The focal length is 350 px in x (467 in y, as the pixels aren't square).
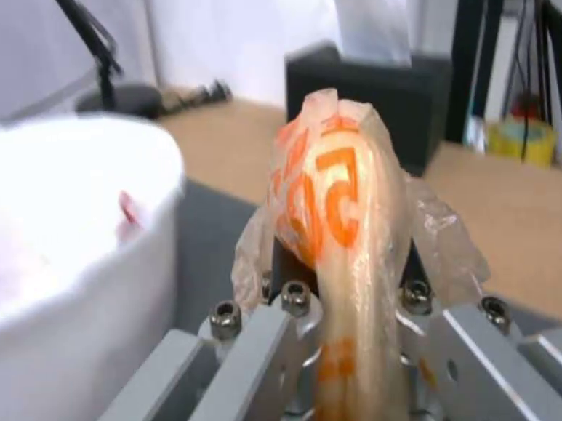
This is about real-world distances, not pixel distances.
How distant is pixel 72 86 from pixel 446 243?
109.0 centimetres

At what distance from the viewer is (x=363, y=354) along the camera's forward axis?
9.1 centimetres

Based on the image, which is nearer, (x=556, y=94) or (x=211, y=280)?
(x=211, y=280)

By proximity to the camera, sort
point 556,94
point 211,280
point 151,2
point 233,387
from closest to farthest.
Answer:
1. point 233,387
2. point 211,280
3. point 151,2
4. point 556,94

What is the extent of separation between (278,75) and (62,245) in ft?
1.401

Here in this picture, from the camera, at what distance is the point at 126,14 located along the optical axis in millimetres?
782

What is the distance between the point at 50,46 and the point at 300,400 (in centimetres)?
113.2

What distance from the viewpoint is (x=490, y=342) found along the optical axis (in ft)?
0.226

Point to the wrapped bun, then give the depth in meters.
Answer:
(342, 205), 0.101 meters

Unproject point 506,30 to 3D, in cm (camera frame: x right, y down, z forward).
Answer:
(88.7, -53.0, 132.8)

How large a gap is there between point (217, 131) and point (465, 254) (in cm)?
50.8

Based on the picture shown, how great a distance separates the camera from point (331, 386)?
9.4 centimetres

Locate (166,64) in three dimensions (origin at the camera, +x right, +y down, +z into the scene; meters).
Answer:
(-0.256, -0.247, 0.814)

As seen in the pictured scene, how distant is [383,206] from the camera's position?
0.100 m

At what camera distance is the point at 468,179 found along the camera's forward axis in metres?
0.429

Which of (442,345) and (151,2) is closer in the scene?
(442,345)

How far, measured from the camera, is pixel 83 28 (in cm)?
63.0

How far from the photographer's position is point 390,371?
0.091 m
